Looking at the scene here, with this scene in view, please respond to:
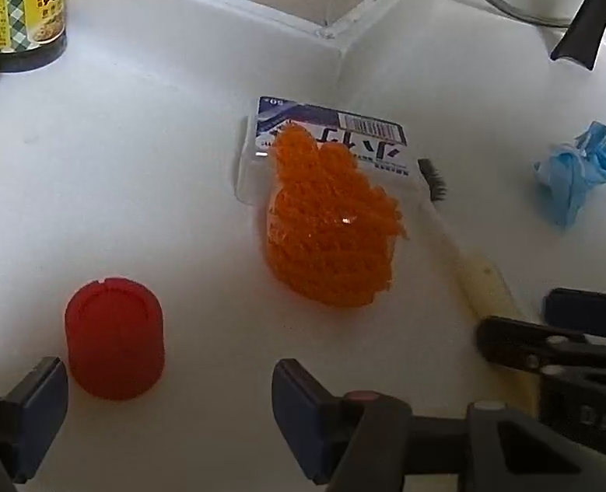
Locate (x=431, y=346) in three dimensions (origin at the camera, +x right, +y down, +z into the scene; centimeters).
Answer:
(5.4, 4.1, 23.6)

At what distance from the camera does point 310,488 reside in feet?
0.593

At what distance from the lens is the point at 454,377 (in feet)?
0.745

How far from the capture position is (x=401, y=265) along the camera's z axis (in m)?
0.265

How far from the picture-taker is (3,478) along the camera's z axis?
0.067 meters

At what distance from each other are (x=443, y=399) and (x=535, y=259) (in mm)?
114

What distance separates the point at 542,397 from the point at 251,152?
0.156 meters

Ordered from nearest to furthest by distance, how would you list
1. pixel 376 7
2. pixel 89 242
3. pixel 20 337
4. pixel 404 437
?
pixel 404 437
pixel 20 337
pixel 89 242
pixel 376 7

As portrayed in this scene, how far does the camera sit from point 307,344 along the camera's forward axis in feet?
0.728

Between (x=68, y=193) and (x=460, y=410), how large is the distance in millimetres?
194

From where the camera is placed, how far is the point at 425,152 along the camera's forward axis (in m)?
0.339

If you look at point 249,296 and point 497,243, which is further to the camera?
point 497,243

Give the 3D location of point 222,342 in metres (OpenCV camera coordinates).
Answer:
(-0.030, 0.036, 0.213)

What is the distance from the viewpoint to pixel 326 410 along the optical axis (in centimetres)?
11.1

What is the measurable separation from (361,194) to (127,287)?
96 millimetres

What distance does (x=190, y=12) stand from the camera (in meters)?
0.304

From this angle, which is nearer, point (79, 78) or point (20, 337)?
point (20, 337)

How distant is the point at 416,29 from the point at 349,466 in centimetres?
44.9

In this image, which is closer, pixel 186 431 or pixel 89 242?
pixel 186 431

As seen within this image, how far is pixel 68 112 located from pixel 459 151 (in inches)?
9.13

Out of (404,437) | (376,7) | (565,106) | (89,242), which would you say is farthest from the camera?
(565,106)

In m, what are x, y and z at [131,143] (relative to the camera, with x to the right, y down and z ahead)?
(-0.086, -0.052, 0.282)

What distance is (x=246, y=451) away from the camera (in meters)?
0.185
